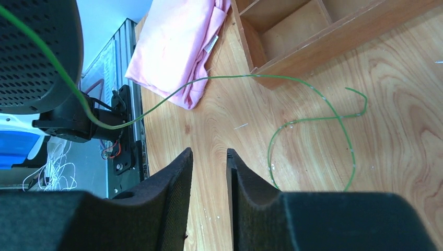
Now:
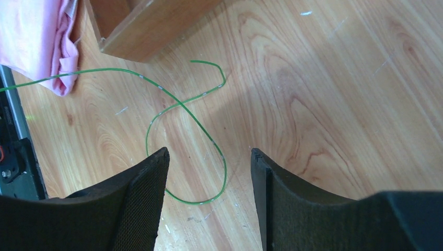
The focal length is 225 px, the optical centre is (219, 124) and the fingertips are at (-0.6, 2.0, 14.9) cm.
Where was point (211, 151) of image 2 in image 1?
[330, 167]
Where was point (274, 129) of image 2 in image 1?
[401, 154]
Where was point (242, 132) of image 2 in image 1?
[365, 154]
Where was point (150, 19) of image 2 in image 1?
[298, 57]
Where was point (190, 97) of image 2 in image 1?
[314, 120]
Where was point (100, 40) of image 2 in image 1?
[253, 68]
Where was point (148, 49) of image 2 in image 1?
[281, 80]
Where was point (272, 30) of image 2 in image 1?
[404, 73]
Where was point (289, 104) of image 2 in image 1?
[419, 134]
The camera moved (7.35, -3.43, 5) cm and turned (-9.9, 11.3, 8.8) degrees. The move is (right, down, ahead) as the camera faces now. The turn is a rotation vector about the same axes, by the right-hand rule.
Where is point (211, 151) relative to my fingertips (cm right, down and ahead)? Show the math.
Match in image 1: (330, 167)
Lens distortion: small
Corrected for the turn = (330, 167) rotated by (9.9, -11.3, -8.8) degrees = (280, 113)
Disparity in x = 280 - 211 = 69 px
Pixels from centre = 280 - 219 = 61 px
Depth = (focal length × move right - pixels from centre × move ahead) / disparity = (225 × 7.35 - 61 × 5) / 69 = (1653.75 - 305) / 69 = 1348.75 / 69 = 19.5 cm
Right of the camera = (x - centre x) × depth / focal length = (211 - 219) × 19.5 / 225 = -0.7 cm
Down from the camera = (y - centre y) × depth / focal length = (151 - 124) × 19.5 / 225 = 2.3 cm
Offset = (right, down, depth) - fingertips = (-0.7, 2.3, 19.5) - (-0.6, 2.0, 14.9) = (-0.1, 0.3, 4.6) cm
Between the fingers? no
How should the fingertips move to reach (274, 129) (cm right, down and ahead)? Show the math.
Match in image 1: (401, 154)
Lens distortion: small
Corrected for the turn = (401, 154) rotated by (9.9, -11.3, -8.8) degrees = (337, 92)
Disparity in x = 337 - 274 = 63 px
Pixels from centre = 337 - 219 = 118 px
Depth = (focal length × move right - pixels from centre × move ahead) / disparity = (225 × 7.35 - 118 × 5) / 63 = (1653.75 - 590) / 63 = 1063.75 / 63 = 16.9 cm
Right of the camera = (x - centre x) × depth / focal length = (274 - 219) × 16.9 / 225 = 4.1 cm
Down from the camera = (y - centre y) × depth / focal length = (129 - 124) × 16.9 / 225 = 0.4 cm
Offset = (right, down, depth) - fingertips = (4.1, 0.4, 16.9) - (-0.6, 2.0, 14.9) = (4.7, -1.6, 2.0) cm
Between the fingers? no
